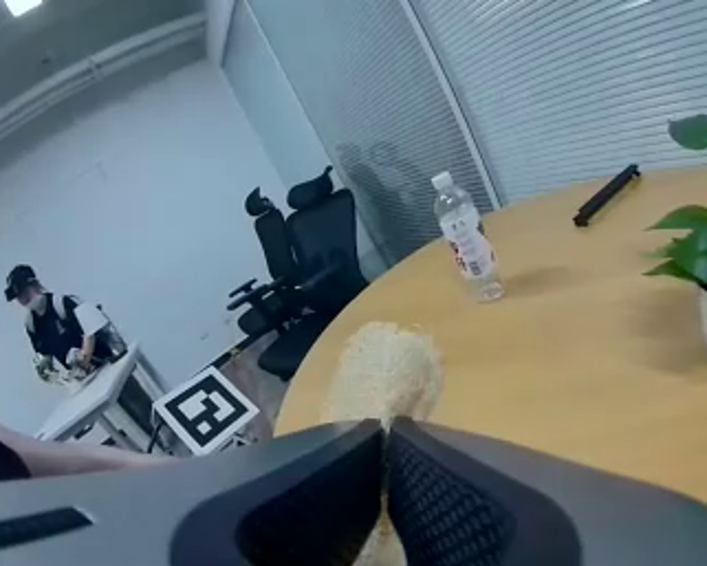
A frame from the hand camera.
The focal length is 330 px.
From the lens, point [340, 324] is about 78 centimeters away.
From the lens, point [236, 155] is about 297 centimeters away.
From the lens, point [608, 106] is about 62 centimeters away.
From the lens, point [267, 238] is about 241 centimeters away.
From the lens, point [300, 177] is about 269 centimeters away.
From the lens, point [210, 78] is about 283 centimeters away.
Looking through the camera, point [690, 360] is about 23 centimeters away.
distance from point [267, 238] to point [236, 155] is roughly 115 centimeters
